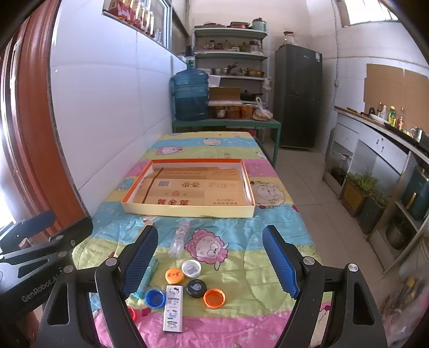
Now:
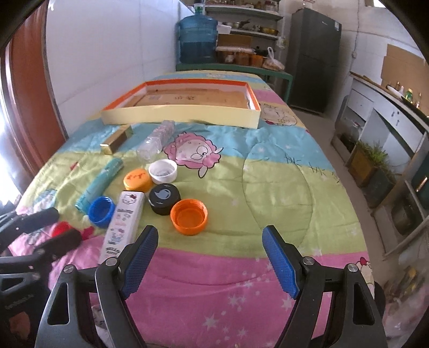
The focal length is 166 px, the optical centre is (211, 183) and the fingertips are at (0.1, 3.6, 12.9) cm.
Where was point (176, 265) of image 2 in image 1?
[210, 325]
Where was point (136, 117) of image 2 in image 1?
[155, 211]
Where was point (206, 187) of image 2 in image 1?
[221, 278]
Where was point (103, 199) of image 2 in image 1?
[155, 291]
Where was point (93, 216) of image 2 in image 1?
[150, 302]
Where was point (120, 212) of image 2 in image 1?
[170, 299]
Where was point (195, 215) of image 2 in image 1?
[218, 297]
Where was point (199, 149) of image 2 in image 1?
[212, 246]
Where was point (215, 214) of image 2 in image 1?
[229, 294]
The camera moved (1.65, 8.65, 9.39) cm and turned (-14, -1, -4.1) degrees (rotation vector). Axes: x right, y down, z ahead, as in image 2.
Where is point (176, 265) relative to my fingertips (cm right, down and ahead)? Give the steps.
Match in image 1: (210, 325)
Lens distortion: large, but it mostly cancels out here
With the camera's turn undone = (210, 325) rotated by (14, 1, 4.1) degrees = (206, 266)
Shift in x = 206 - 176 = 30 px
Pixels from centre = 206 - 211 = -5 px
Depth = (focal length * move right - pixels from centre * move ahead) / shift = (166 * 1.65 - (-5) * 9.39) / 30 = (273.9 - (-46.95)) / 30 = 320.85 / 30 = 10.7 cm
Right of the camera ~ -2.6 cm
Down from the camera ~ 6.0 cm
Offset = (right, down, depth) - fingertips = (-2.6, 6.0, 10.7) - (0.1, 3.6, 12.9) = (-2.7, 2.4, -2.2) cm
Between the fingers? maybe
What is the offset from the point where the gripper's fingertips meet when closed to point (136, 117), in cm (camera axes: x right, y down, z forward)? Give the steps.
Match in image 1: (155, 211)
Lens distortion: too large to triangulate
Depth by eye ~ 25.8 cm
Right of the camera ~ -13.4 cm
Down from the camera ~ -11.7 cm
Offset = (right, down, depth) - fingertips = (-13.4, -11.7, 25.8) - (0.1, 3.6, 12.9) = (-13.5, -15.3, 12.9) cm
Between the fingers? no
